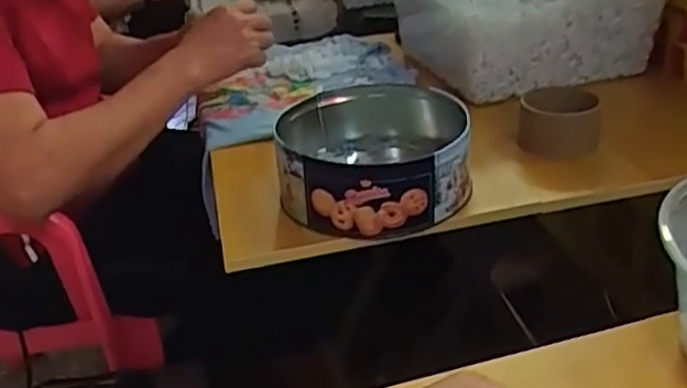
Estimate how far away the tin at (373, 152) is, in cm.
70.9
